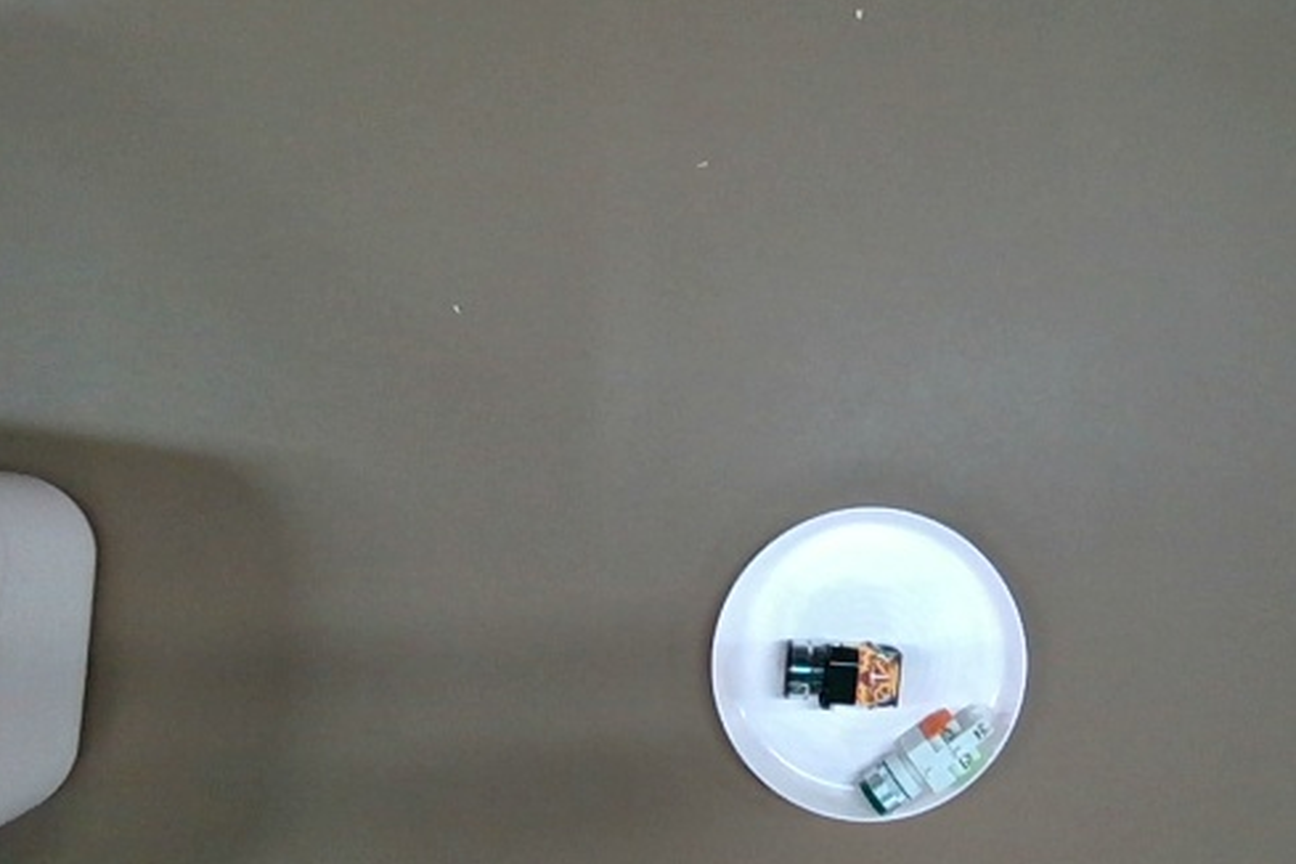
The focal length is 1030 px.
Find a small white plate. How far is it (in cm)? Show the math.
Position in the image: (883, 576)
Edge pixels: (714, 665), (1024, 665)
Size in the image = 1024 - 714 = 310 px
Physical size: about 18.3 cm
Distance from the camera = focal length * physical size / size in the image = 1030 * 18.3 / 310 = 60.8 cm
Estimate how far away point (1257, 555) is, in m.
0.620
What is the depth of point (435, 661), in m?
0.606
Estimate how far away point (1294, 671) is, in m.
0.622
